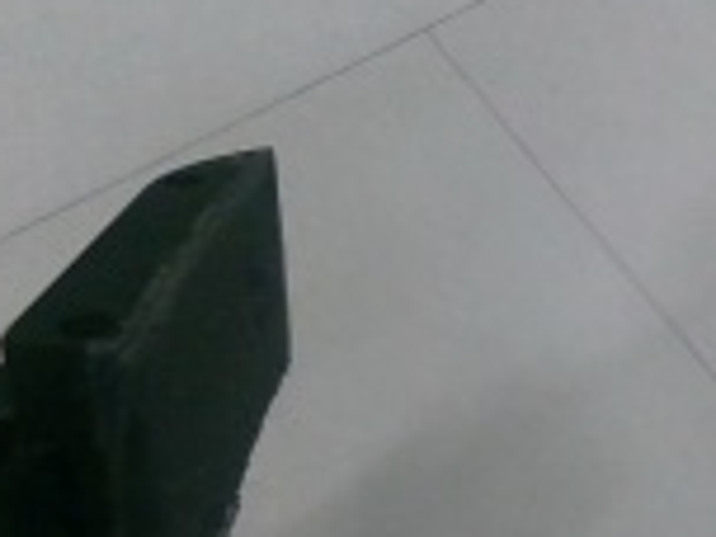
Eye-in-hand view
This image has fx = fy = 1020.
| estimated depth of the spot at (54,379) | 79 mm. |
| distance between the spot at (54,379) and the spot at (708,124) | 112 mm. |
| camera depth of the spot at (553,87) | 160 mm. |
| viewer distance to the spot at (435,398) | 137 mm. |
| distance from camera to the spot at (572,167) | 153 mm. |
| the spot at (708,124) depth value | 154 mm. |
